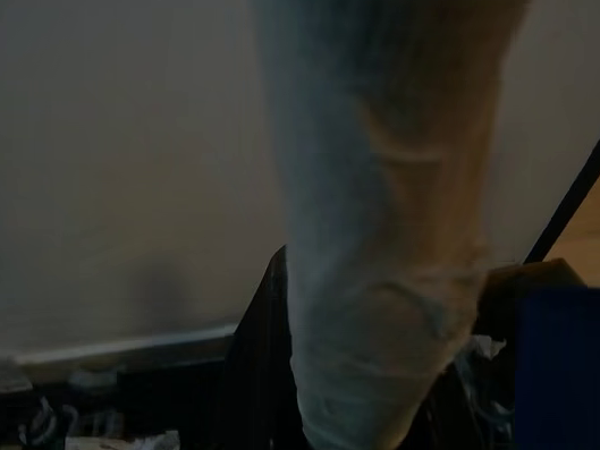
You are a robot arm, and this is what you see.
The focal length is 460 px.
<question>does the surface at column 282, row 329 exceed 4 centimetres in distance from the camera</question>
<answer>yes</answer>
